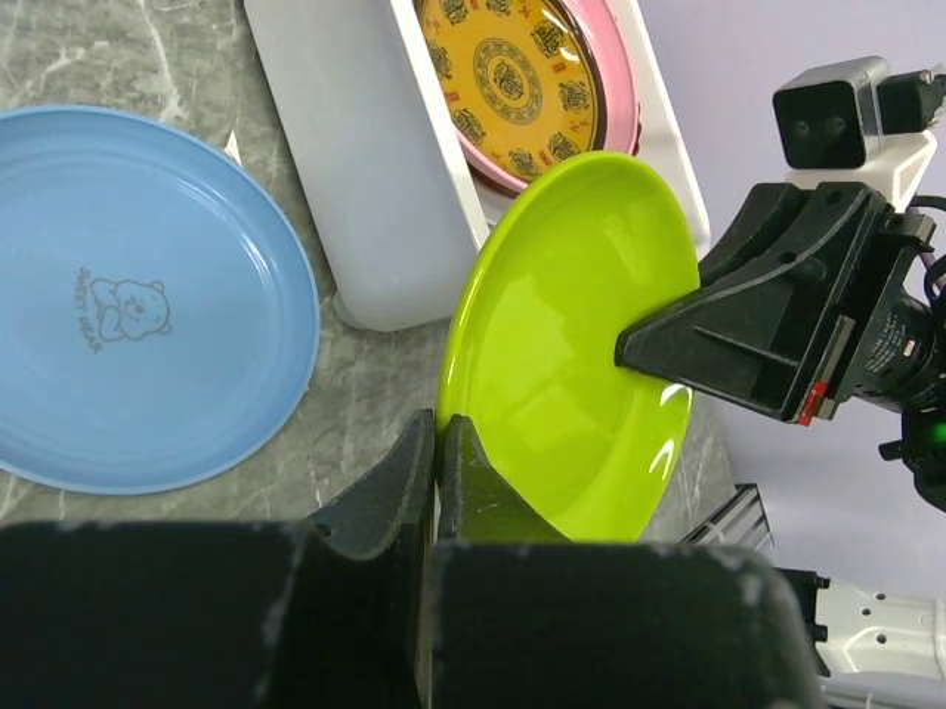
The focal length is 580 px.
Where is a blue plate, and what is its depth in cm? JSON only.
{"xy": [158, 299], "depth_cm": 32.2}
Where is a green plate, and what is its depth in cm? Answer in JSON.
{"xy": [589, 251], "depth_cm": 20.2}
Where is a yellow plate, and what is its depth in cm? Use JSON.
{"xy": [513, 62], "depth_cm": 36.1}
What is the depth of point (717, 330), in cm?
23.3
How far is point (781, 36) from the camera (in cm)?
70.7
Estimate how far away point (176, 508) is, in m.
0.307
